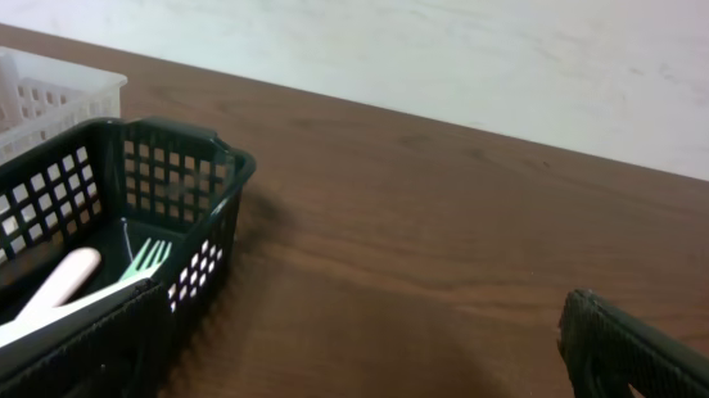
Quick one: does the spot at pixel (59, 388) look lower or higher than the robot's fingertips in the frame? lower
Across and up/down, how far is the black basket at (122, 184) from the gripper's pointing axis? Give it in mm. left: 182; down: 72
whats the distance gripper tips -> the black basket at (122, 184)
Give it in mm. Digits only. 284
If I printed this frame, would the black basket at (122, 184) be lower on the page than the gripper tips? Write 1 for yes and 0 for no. 0
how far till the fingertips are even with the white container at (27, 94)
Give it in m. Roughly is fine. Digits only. 0.27
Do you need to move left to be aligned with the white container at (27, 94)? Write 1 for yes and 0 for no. 1
